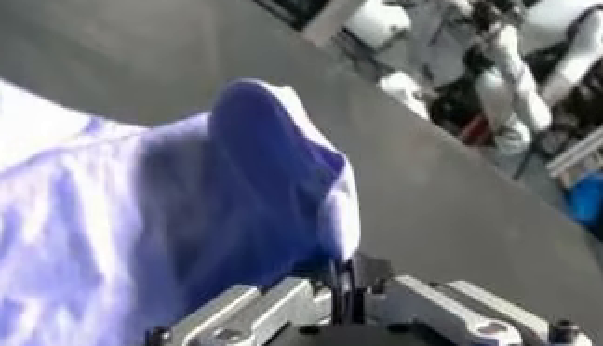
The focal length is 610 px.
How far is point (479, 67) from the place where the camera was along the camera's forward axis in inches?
86.03

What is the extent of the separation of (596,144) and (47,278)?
3.97 metres

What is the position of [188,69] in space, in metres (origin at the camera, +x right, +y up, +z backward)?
(-0.083, 0.076, -0.448)

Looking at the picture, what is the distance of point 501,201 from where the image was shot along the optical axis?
73.8 centimetres

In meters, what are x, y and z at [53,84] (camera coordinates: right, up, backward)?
(-0.141, 0.050, -0.347)

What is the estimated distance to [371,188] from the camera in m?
0.53

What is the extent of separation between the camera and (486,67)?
215.4 cm

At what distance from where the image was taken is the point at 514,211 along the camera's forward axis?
747 mm

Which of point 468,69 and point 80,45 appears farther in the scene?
point 468,69

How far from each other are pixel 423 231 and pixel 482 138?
182.3 cm

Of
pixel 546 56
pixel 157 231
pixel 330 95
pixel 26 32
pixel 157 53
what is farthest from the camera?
pixel 546 56

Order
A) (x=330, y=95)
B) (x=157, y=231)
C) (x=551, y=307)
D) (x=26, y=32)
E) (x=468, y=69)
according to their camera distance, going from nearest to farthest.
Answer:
(x=157, y=231), (x=26, y=32), (x=330, y=95), (x=551, y=307), (x=468, y=69)

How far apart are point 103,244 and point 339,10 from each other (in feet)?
4.67

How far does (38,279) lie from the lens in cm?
26.9

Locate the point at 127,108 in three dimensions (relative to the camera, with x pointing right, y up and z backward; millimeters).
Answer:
(-107, 40, -378)

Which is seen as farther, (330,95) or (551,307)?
(551,307)

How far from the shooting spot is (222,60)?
485 mm

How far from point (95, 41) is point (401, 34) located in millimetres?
2854

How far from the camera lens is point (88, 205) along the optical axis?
294 mm

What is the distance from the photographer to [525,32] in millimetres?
2014

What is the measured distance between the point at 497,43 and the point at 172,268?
162.4 cm

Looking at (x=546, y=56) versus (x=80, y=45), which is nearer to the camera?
(x=80, y=45)

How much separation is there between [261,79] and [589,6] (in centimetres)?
175.6
